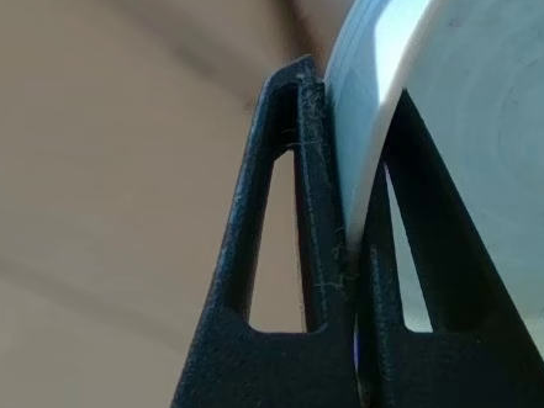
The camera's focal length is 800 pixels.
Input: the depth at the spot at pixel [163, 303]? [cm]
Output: around 32.5 centimetres
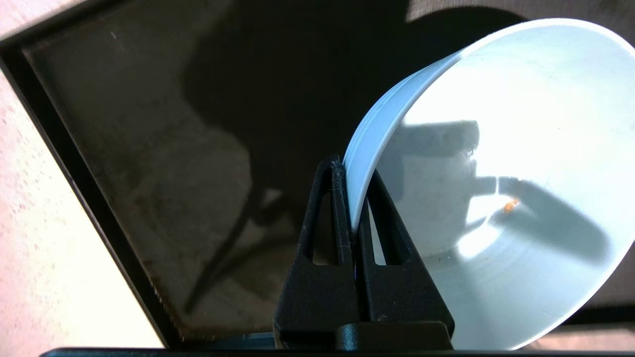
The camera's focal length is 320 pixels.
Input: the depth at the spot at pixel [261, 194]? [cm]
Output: around 20.2 centimetres
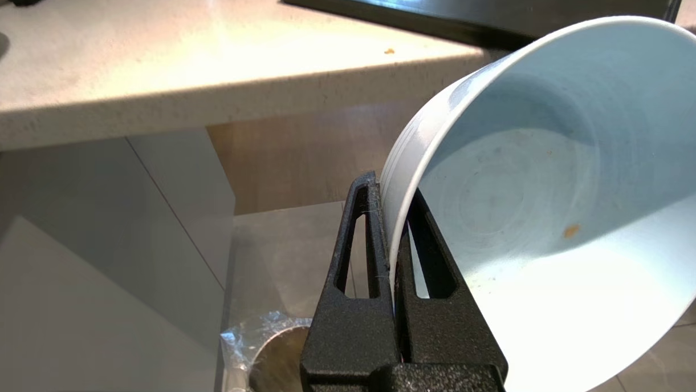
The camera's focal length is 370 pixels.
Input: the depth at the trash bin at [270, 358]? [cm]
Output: around 69.7 centimetres
